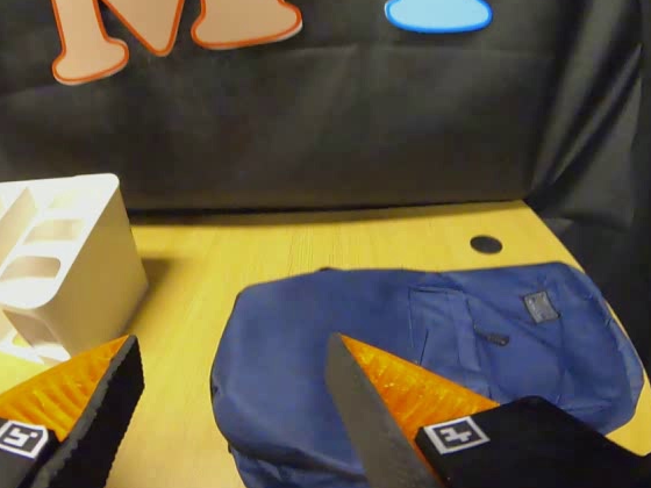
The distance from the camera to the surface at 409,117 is 0.522 m.
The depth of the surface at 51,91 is 0.407 m.
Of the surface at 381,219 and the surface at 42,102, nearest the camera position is the surface at 42,102.
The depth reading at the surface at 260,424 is 0.268 m.
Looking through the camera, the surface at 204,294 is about 0.511 m away.
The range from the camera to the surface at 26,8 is 0.296 m.
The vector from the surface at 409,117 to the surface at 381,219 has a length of 0.209 m.
